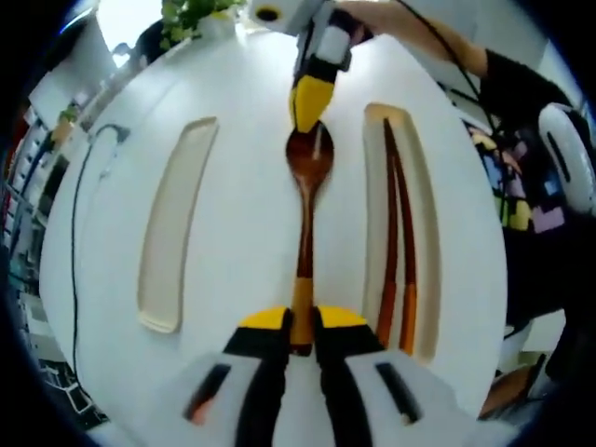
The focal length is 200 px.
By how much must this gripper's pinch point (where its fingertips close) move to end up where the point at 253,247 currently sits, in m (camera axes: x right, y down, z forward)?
(-0.035, -0.031, 0.018)

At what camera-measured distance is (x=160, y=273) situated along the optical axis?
5.36 inches

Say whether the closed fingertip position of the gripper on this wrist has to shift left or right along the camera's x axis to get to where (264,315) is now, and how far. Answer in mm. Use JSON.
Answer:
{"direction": "left", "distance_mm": 19}

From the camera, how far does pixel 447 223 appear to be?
0.141m

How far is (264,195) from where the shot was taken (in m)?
0.159

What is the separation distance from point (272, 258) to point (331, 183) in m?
0.077

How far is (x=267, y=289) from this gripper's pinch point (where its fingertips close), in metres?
0.024

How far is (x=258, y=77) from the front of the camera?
0.813 feet

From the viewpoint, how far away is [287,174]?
0.166 meters

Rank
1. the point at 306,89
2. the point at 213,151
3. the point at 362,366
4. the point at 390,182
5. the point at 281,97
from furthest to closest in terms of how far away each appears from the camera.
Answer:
the point at 281,97 > the point at 213,151 > the point at 390,182 > the point at 306,89 > the point at 362,366

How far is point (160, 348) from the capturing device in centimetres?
10.9

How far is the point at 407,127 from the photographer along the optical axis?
17.3cm

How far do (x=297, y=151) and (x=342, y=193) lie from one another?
0.052 meters

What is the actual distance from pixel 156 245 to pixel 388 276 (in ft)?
0.661

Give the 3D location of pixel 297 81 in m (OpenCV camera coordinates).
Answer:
(-0.005, -0.113, 0.129)

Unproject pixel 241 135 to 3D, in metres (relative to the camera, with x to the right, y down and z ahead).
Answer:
(-0.068, -0.093, 0.190)

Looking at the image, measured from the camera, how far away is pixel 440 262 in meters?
0.128

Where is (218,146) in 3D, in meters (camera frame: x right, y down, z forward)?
(-0.093, -0.081, 0.186)

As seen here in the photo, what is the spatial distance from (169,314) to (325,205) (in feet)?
0.534

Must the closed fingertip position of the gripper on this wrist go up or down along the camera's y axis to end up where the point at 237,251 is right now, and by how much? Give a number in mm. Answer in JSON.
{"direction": "up", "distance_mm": 27}

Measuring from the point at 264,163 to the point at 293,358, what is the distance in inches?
6.40

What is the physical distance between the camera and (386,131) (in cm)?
17.7

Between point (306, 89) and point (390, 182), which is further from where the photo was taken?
point (390, 182)

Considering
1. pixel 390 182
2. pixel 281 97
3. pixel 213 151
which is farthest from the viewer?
pixel 281 97

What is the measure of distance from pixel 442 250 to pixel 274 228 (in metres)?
0.141

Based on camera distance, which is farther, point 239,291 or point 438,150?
point 438,150

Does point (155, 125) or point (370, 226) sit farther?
point (155, 125)
